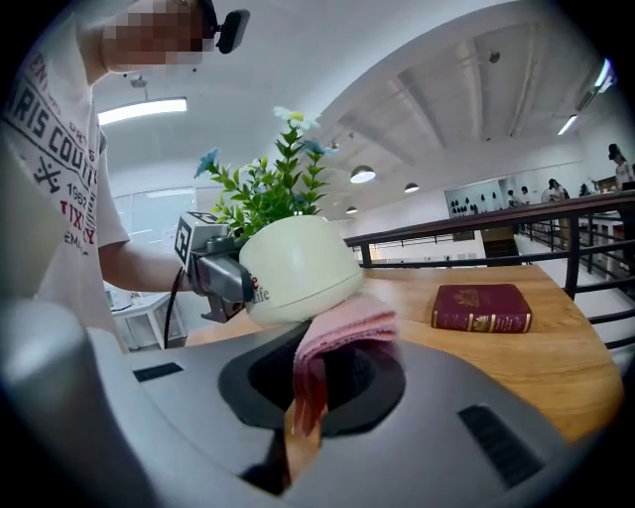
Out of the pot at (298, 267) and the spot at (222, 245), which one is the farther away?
spot at (222, 245)
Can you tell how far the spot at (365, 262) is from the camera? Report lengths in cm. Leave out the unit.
107.9
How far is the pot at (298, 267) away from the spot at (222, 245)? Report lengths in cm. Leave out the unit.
11.9
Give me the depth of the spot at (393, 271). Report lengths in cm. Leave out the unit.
76.0
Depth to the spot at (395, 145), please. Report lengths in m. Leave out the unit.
3.410
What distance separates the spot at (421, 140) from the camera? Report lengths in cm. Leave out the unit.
317.6
